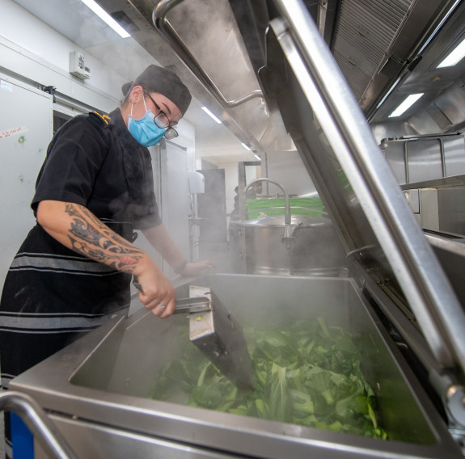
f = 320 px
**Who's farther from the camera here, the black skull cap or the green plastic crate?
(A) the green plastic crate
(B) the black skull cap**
A

